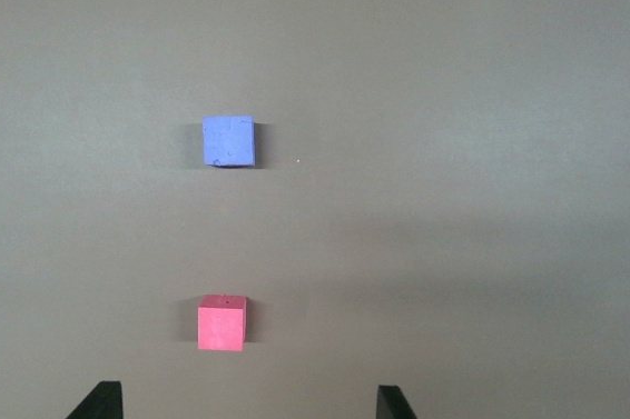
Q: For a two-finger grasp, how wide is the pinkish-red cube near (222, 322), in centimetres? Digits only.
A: 6.5
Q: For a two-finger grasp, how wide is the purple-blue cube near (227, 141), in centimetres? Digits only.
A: 6.5
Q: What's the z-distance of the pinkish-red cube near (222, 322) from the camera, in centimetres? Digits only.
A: 57.2
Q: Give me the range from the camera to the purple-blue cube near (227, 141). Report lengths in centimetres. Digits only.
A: 53.4
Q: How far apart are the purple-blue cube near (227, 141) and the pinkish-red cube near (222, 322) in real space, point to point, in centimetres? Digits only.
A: 23.4
